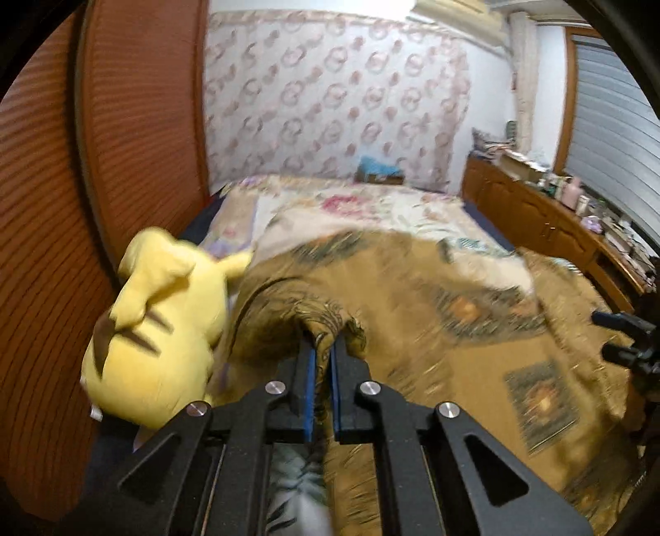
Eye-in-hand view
<question>Camera distance of pixel [324, 108], in cm? Number only.</question>
<answer>166.3</answer>
<question>Which is at a greater distance from the camera, pixel [157, 410] or pixel [228, 74]?</question>
<answer>pixel [228, 74]</answer>
<question>Which is farther out, pixel [104, 279] or pixel [435, 82]?</question>
<answer>pixel [435, 82]</answer>
<question>Answer this for the image: pixel [139, 325] closer to the camera than pixel [135, 212]? Yes or no?</question>
<answer>yes</answer>
<question>Length of the straight line joining pixel [228, 74] and pixel [135, 212], in cm? Number only.</question>
<answer>161.9</answer>
<question>How long would a straight line from pixel [324, 108] to pixel [104, 279] be, in cm? Number only.</question>
<answer>186.5</answer>
